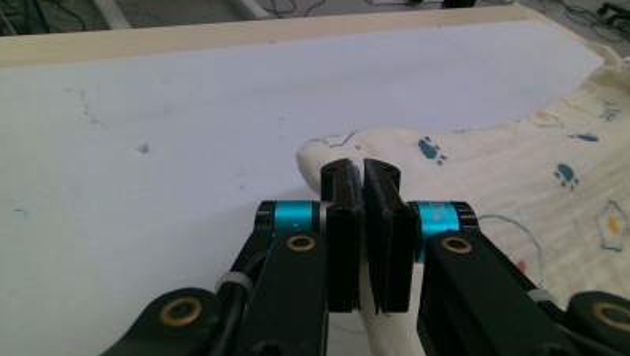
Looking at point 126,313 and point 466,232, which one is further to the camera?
point 126,313

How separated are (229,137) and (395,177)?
0.134 m

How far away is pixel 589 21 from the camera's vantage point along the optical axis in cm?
259.3

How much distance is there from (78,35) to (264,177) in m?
0.194

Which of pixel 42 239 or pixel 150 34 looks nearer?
pixel 42 239

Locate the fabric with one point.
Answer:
(535, 180)

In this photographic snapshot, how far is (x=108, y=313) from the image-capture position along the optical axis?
0.135 m

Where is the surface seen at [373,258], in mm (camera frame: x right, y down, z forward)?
(15, 20, 88)

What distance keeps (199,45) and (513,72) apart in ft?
0.995

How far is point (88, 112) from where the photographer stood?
20.1 centimetres

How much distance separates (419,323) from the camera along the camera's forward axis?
0.253ft

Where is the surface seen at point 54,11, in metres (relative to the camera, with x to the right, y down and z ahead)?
(-1.046, -0.670, 1.385)

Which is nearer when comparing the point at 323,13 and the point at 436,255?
the point at 436,255

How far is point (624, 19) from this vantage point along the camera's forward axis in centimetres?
261.7

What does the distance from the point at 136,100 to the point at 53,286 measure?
0.391ft

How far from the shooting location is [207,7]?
5.393ft

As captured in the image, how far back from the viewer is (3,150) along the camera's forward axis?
0.174m

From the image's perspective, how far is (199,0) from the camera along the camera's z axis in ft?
5.469
